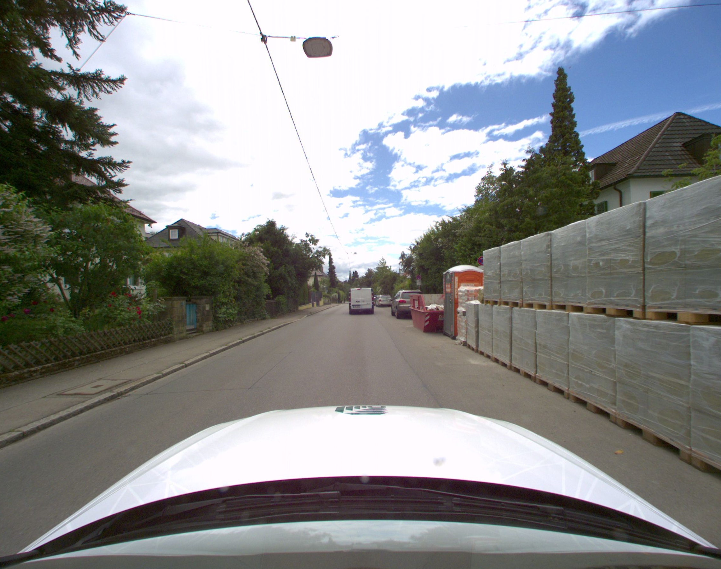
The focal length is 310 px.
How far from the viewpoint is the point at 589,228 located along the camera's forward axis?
13.0ft

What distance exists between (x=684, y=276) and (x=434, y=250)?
19.0 metres

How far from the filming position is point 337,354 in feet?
24.9

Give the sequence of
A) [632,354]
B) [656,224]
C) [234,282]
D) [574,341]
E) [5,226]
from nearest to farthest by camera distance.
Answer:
1. [656,224]
2. [632,354]
3. [574,341]
4. [5,226]
5. [234,282]

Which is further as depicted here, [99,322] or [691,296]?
[99,322]

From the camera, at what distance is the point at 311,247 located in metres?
26.8

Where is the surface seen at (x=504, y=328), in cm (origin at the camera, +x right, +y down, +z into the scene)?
(285, 87, 617)

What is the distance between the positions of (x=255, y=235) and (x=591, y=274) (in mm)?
23368

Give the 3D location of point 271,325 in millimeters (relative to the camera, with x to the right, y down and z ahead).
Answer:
(-4319, 1983, 14889)

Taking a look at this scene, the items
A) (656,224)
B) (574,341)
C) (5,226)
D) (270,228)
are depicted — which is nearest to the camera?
(656,224)

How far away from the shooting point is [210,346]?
8.97m

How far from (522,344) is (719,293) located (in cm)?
321

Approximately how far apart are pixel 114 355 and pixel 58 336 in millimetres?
1202

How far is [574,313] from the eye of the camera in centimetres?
422

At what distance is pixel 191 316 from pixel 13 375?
19.8ft

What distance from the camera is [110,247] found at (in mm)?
7619

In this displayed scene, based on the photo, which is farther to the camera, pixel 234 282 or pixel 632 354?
pixel 234 282

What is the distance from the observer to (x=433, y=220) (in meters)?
18.6

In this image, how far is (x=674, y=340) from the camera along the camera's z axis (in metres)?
2.89

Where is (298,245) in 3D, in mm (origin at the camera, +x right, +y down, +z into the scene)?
(-5091, -3143, 25310)

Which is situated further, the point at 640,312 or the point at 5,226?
the point at 5,226

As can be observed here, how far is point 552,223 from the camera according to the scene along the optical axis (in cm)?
1196

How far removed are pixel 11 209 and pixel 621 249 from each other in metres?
9.16
